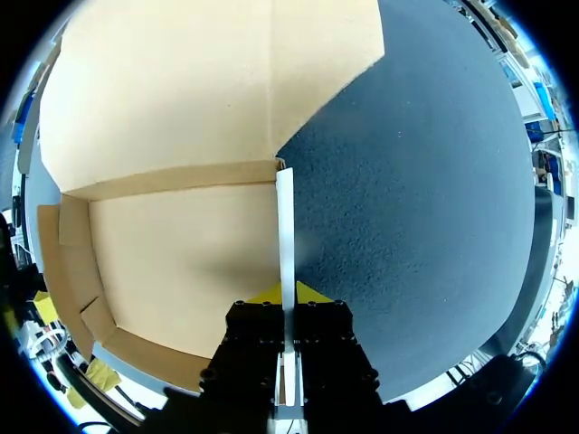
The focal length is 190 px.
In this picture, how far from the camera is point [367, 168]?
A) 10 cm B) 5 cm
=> A
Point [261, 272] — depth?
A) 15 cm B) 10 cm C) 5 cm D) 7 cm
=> B
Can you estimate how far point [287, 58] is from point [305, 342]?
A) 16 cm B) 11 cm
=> A
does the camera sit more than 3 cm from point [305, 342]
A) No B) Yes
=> B
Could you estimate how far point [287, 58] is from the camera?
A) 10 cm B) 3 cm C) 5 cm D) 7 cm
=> A
